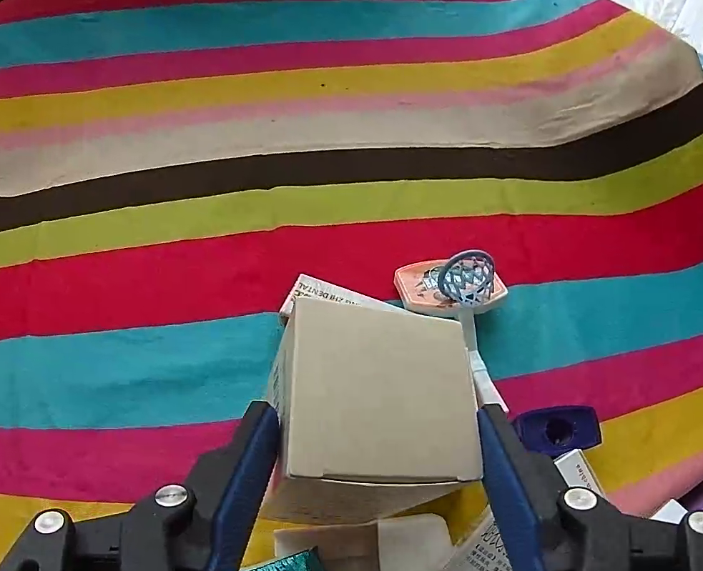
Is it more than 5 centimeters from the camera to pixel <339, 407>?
yep

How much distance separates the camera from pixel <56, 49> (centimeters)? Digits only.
35.5

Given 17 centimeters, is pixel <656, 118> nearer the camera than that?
nope

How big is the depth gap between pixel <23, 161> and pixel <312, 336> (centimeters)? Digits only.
21.5

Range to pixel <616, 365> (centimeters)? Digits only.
25.5

